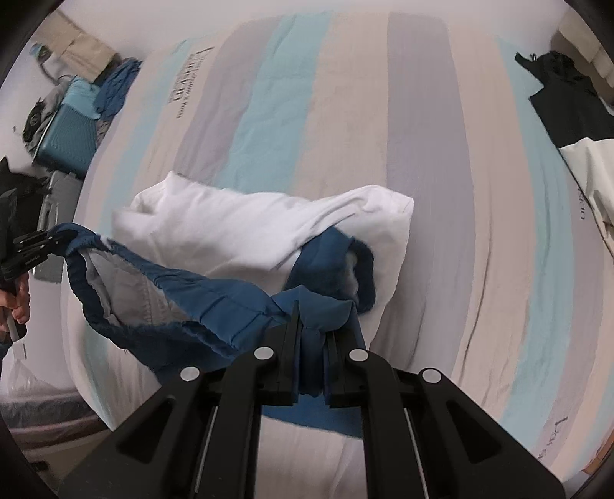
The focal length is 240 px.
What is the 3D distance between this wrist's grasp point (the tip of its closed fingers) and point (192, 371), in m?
0.08

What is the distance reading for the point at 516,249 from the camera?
0.814 feet

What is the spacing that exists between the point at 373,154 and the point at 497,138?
0.23 m

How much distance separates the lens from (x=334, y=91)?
1.132ft

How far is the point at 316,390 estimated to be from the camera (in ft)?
0.28

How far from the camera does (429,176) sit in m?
0.29

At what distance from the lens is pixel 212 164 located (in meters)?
0.37

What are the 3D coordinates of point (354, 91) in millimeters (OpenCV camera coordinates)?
(70, -275, 337)

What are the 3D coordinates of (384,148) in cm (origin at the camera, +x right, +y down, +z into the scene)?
(10.5, -15.1, 31.6)

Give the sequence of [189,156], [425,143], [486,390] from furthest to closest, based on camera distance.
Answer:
1. [189,156]
2. [425,143]
3. [486,390]

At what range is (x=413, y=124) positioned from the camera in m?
0.31

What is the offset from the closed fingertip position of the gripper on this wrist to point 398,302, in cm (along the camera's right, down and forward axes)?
(10.4, 2.8, 15.0)

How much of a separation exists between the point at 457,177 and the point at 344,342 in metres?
0.31

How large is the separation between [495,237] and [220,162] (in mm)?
453

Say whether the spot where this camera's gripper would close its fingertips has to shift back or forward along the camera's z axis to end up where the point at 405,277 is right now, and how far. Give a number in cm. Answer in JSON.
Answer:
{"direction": "forward", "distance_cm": 15.3}

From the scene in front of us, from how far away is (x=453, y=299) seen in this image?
26.2 centimetres

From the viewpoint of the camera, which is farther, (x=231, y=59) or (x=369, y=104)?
(x=231, y=59)

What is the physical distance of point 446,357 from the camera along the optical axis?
9.75 inches

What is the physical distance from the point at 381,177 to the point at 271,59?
371 millimetres

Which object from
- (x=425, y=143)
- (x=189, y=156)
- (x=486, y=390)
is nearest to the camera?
(x=486, y=390)

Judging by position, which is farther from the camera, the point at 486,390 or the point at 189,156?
the point at 189,156

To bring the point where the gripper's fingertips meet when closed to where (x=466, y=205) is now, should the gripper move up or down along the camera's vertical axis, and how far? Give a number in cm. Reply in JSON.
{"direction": "up", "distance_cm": 9.9}

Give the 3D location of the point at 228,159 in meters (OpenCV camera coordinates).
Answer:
(-0.145, -0.155, 0.365)

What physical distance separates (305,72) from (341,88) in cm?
8.9

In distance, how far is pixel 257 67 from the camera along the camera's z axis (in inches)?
15.26

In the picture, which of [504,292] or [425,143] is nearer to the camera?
[504,292]

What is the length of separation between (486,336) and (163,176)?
63.3cm
